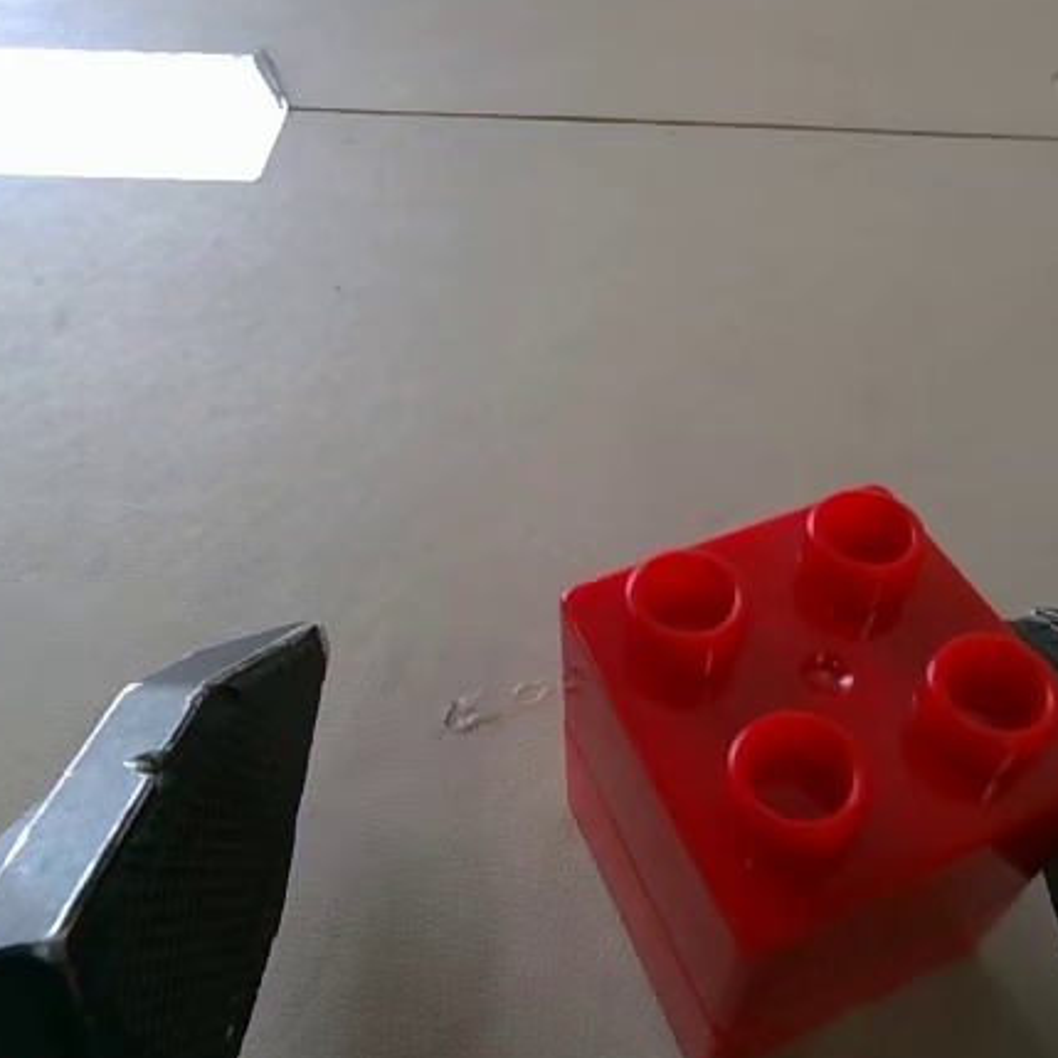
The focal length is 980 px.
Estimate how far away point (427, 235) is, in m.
0.17
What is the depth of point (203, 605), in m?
0.12
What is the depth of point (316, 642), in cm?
9.2
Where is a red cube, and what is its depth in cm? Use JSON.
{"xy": [829, 765], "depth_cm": 7.3}
